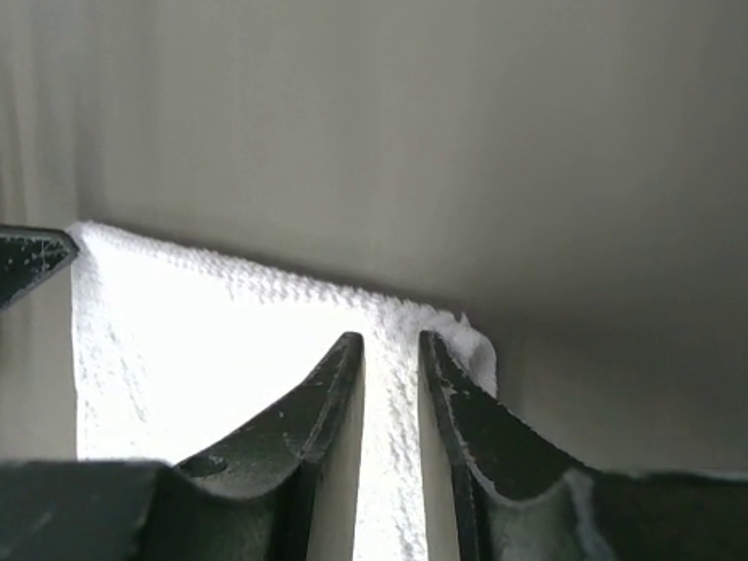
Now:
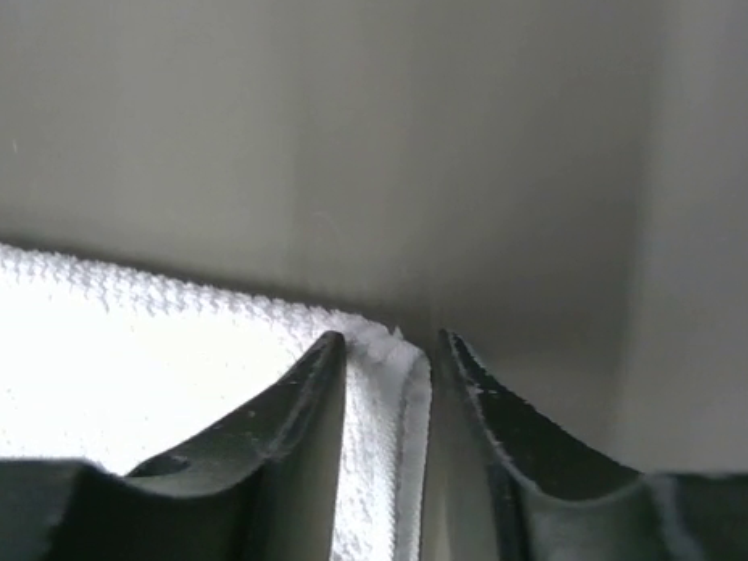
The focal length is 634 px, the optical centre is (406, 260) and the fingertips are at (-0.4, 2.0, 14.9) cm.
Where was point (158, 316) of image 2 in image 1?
[266, 304]
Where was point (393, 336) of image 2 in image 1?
[459, 323]
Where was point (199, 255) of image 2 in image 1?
[308, 250]
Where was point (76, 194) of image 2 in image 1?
[219, 198]
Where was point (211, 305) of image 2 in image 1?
[306, 294]
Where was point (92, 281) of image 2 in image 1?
[224, 272]
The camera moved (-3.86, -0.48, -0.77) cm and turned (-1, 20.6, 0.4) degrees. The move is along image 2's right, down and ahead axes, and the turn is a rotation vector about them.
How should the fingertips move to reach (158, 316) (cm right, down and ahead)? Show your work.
Match in image 1: (266, 304)
Lens distortion: small
Corrected for the turn = (266, 304) rotated by (1, -20.6, -0.4) degrees = (-6, 301)
Disparity in x = -6 - 158 = -164 px
Pixels from centre = -6 - 406 = -412 px
Depth = (focal length · move right - pixels from centre · move ahead) / disparity = (634 · (-3.86) - (-412) · (-0.77)) / (-164) = (-2447.24 - 317.24) / (-164) = -2764.48 / (-164) = 16.9 cm
Right of the camera = (x - centre x) · depth / focal length = (158 - 406) · 16.9 / 634 = -6.6 cm
Down from the camera = (y - centre y) · depth / focal length = (316 - 260) · 16.9 / 634 = 1.5 cm
Offset = (right, down, depth) - fingertips = (-6.6, 1.5, 16.9) - (-0.4, 2.0, 14.9) = (-6.2, -0.5, 2.0) cm
Between the fingers? no
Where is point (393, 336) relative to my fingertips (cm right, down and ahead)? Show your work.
Match in image 1: (459, 323)
Lens distortion: small
Corrected for the turn = (459, 323) rotated by (1, -20.6, -0.4) degrees = (227, 314)
Disparity in x = 227 - 393 = -166 px
Pixels from centre = 227 - 406 = -179 px
Depth = (focal length · move right - pixels from centre · move ahead) / disparity = (634 · (-3.86) - (-179) · (-0.77)) / (-166) = (-2447.24 - 137.83) / (-166) = -2585.07 / (-166) = 15.6 cm
Right of the camera = (x - centre x) · depth / focal length = (393 - 406) · 15.6 / 634 = -0.3 cm
Down from the camera = (y - centre y) · depth / focal length = (336 - 260) · 15.6 / 634 = 1.9 cm
Offset = (right, down, depth) - fingertips = (-0.3, 1.9, 15.6) - (-0.4, 2.0, 14.9) = (0.1, -0.1, 0.7) cm
Between the fingers? maybe
